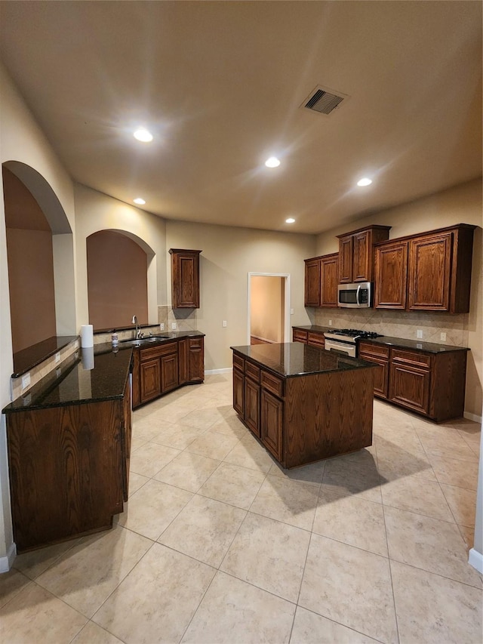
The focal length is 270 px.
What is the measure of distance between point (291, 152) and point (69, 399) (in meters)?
2.82

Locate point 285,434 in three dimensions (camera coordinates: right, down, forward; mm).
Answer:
(379, 965, 2338)

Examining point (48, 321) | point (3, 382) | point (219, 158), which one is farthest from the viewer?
point (48, 321)

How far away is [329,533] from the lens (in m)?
1.75

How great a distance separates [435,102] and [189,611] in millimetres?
3475

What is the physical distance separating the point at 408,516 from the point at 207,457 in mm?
1651

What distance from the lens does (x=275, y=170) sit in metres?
3.06

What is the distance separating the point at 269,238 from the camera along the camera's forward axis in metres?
5.85

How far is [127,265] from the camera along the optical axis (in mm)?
6465

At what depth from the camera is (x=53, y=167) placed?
258 centimetres

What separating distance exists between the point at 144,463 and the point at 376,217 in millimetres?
4930

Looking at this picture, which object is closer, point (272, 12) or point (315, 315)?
point (272, 12)

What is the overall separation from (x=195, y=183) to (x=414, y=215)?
3.19 metres

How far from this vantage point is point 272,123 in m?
2.21

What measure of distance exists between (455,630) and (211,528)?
4.27 feet

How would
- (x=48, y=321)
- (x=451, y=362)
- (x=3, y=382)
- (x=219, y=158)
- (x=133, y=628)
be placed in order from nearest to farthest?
(x=133, y=628), (x=3, y=382), (x=219, y=158), (x=451, y=362), (x=48, y=321)

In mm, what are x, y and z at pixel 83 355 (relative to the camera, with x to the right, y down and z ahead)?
(-1767, 379, 3045)

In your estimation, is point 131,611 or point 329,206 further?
point 329,206

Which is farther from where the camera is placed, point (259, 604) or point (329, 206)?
point (329, 206)

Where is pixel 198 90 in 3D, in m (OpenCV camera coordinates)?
(-0.30, -1.58, 1.86)

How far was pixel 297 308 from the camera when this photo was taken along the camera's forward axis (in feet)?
20.5

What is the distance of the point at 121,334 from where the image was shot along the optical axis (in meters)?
4.10

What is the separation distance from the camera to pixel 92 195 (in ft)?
11.6
